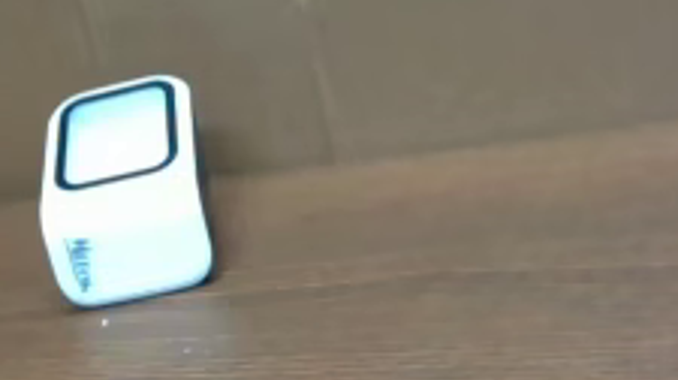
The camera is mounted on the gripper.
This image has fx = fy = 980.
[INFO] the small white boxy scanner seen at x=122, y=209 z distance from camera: 53 centimetres.
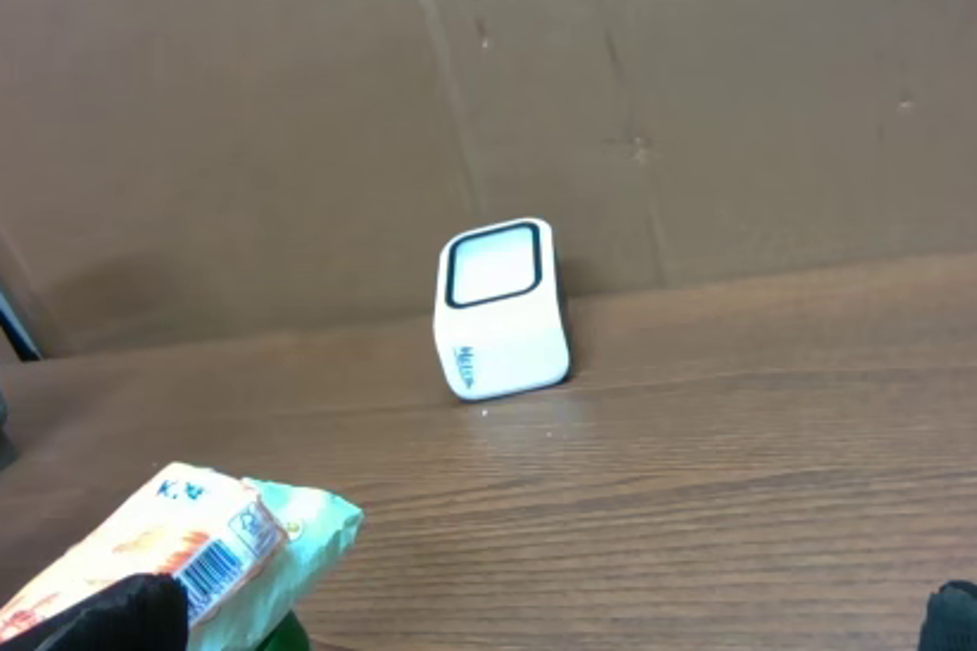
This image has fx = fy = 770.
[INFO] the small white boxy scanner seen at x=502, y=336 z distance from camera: 53 centimetres.
